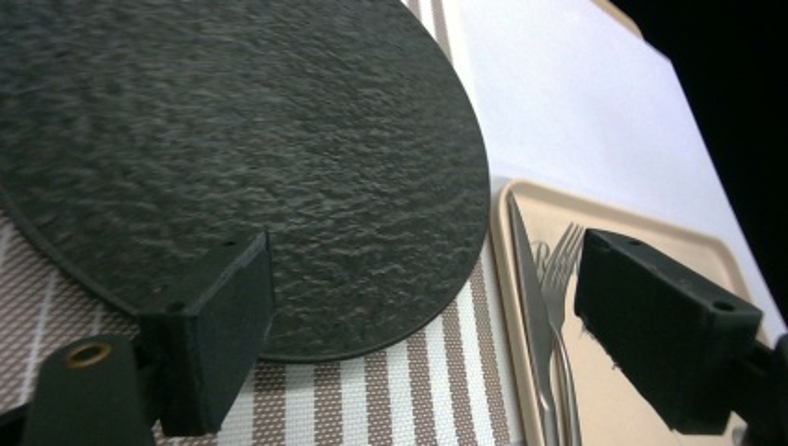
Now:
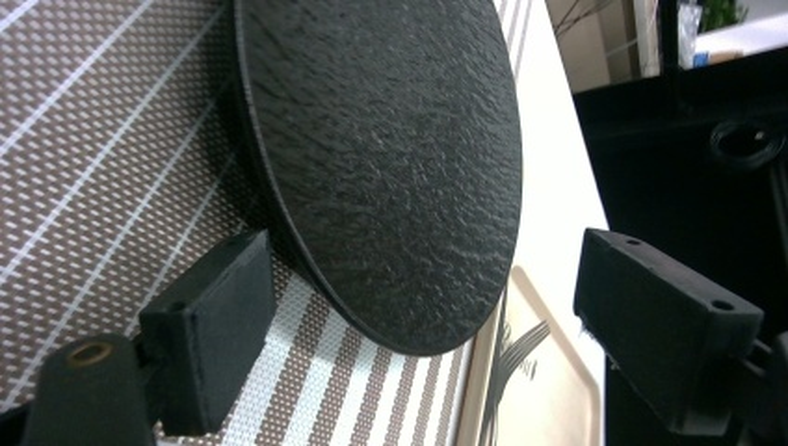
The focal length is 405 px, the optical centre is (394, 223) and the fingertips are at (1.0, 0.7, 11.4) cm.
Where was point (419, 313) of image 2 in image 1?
[373, 305]
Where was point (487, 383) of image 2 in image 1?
[526, 306]
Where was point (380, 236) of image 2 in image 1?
[299, 255]
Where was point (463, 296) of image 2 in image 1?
[435, 257]
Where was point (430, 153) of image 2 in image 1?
[334, 140]
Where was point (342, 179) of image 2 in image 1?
[229, 224]
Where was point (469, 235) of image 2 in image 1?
[424, 191]
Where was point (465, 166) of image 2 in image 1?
[389, 126]
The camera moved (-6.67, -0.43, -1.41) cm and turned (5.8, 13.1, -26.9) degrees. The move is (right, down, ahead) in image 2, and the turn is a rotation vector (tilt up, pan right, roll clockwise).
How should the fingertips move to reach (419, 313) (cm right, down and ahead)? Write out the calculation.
Match in image 1: (373, 305)
Lens distortion: small
With the camera's turn undone = (373, 305) rotated by (-5.8, -13.1, 26.9) degrees = (231, 310)
Shift in x = 231 - 419 = -188 px
Pixels from centre = 231 - 394 = -163 px
Depth = (focal length * move right - pixels from centre * move ahead) / shift = (405 * (-6.67) - (-163) * (-1.41)) / (-188) = (-2701.35 - 229.83) / (-188) = -2931.18 / (-188) = 15.6 cm
Right of the camera = (x - centre x) * depth / focal length = (419 - 394) * 15.6 / 405 = 1.0 cm
Down from the camera = (y - centre y) * depth / focal length = (313 - 223) * 15.6 / 405 = 3.5 cm
From the fingertips = (right, down, depth) - fingertips = (1.0, 3.5, 15.6) - (1.0, 0.7, 11.4) = (0.0, 2.8, 4.2) cm
Would closing now pinch that exact spot? no
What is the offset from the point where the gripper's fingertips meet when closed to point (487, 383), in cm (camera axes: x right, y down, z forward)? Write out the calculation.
Match in image 1: (526, 306)
Lens distortion: small
With the camera's turn undone = (526, 306) rotated by (-5.8, -13.1, 26.9) degrees = (375, 375)
Shift in x = 375 - 487 = -112 px
Pixels from centre = 375 - 394 = -19 px
Depth = (focal length * move right - pixels from centre * move ahead) / shift = (405 * (-6.67) - (-19) * (-1.41)) / (-112) = (-2701.35 - 26.79) / (-112) = -2728.14 / (-112) = 24.4 cm
Right of the camera = (x - centre x) * depth / focal length = (487 - 394) * 24.4 / 405 = 5.6 cm
Down from the camera = (y - centre y) * depth / focal length = (383 - 223) * 24.4 / 405 = 9.6 cm
From the fingertips = (right, down, depth) - fingertips = (5.6, 9.6, 24.4) - (1.0, 0.7, 11.4) = (4.6, 8.9, 13.0) cm
Would closing now pinch that exact spot? no
